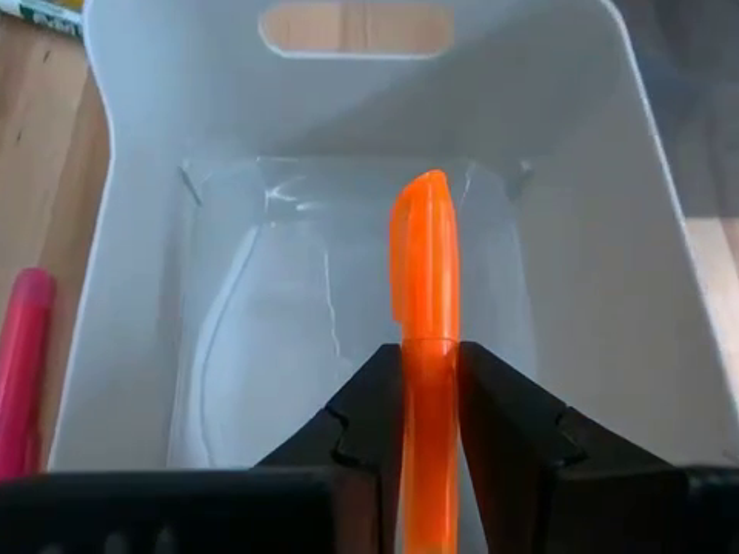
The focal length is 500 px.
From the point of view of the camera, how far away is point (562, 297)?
16.5 cm

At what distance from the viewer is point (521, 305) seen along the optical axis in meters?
0.176

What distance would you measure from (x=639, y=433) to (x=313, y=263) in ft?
0.381

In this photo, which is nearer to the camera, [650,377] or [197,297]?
[650,377]

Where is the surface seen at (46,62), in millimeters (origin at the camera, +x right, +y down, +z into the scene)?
(-139, -92, 219)

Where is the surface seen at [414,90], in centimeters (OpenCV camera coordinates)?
(1.5, -6.2, 16.5)

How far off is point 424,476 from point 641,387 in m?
0.073

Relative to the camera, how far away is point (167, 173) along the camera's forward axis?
6.41 inches

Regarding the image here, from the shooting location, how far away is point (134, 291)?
0.138 meters

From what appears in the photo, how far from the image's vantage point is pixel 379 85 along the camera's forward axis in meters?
0.163

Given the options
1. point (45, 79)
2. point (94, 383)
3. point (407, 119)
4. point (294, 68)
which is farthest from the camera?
point (45, 79)

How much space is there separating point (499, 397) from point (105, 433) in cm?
9.6

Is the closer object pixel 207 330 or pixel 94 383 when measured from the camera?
pixel 94 383

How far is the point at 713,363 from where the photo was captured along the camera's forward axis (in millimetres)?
108

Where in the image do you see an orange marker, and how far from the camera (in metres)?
(422,263), 0.099 metres

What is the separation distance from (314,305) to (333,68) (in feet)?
0.257

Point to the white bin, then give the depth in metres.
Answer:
[622, 200], 0.136 metres

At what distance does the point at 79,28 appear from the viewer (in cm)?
21.6

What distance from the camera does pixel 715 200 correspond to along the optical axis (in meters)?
0.182
